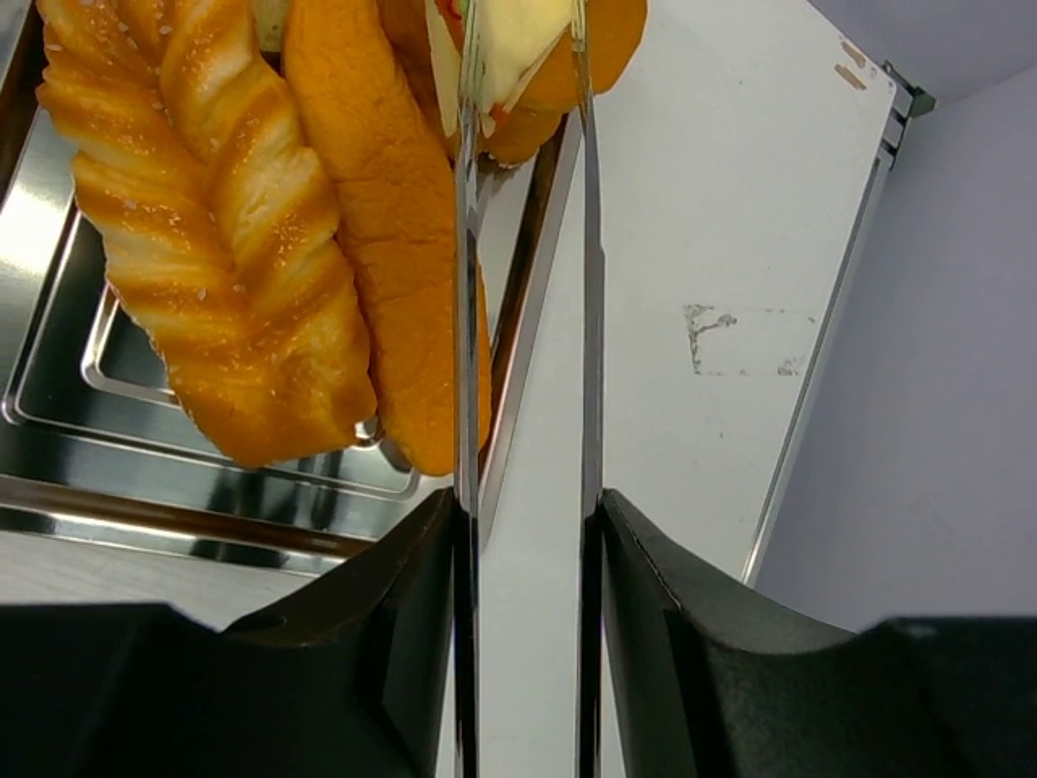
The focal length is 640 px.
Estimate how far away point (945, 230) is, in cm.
45.5
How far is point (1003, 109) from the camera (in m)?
0.462
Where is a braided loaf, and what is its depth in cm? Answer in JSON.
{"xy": [203, 190], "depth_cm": 25.1}
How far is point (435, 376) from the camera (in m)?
0.295
